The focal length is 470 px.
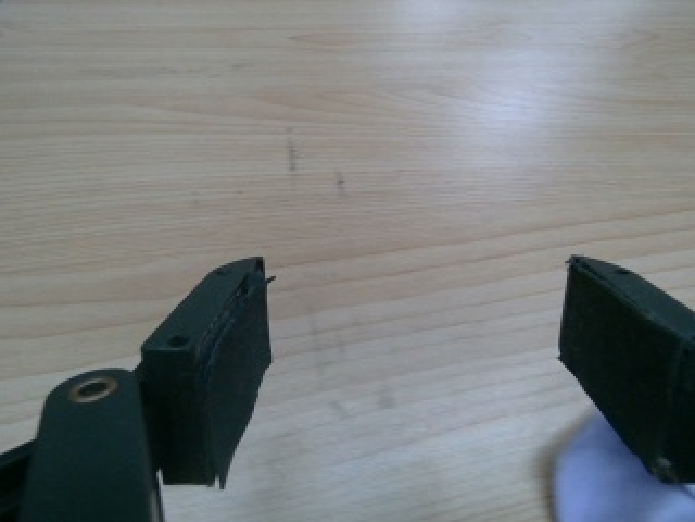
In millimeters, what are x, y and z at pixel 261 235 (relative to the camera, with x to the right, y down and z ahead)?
(-34, -10, 192)

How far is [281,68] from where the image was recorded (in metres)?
0.254

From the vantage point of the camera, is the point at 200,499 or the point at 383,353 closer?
the point at 200,499

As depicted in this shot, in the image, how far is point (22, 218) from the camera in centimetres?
19.1

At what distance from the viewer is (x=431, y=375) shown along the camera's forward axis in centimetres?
16.3

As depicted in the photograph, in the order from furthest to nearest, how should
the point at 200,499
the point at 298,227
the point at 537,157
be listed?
the point at 537,157 > the point at 298,227 > the point at 200,499

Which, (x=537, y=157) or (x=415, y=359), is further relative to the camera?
(x=537, y=157)

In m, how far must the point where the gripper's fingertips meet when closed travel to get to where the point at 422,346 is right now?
0.061

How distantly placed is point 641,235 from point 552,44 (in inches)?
5.83

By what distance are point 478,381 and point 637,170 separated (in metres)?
0.147

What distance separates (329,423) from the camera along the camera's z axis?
15.2 cm

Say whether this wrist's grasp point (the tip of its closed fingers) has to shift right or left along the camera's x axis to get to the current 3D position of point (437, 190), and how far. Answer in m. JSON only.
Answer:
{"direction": "right", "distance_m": 0.026}

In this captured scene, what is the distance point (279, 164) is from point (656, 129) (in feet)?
0.665

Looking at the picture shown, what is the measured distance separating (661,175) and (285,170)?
0.604ft

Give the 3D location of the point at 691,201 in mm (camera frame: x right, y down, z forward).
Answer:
(165, -29, 218)

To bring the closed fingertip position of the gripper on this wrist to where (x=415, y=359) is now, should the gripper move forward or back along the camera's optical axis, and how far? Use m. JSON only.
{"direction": "forward", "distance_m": 0.052}

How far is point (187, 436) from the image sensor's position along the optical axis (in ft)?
0.231

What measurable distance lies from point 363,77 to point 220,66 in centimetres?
7.6

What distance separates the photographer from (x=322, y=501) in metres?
0.139

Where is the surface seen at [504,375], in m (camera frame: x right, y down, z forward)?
(0.056, 0.040, 0.164)

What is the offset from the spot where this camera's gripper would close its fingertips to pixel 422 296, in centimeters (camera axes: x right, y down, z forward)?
(1.4, 0.6, 6.7)

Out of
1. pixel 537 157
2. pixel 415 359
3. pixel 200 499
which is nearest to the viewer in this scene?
pixel 200 499

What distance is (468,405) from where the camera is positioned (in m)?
0.157

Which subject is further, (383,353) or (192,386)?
(383,353)

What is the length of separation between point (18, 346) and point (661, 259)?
0.818ft

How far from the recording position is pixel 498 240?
0.647 feet

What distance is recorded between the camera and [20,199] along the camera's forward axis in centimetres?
19.6
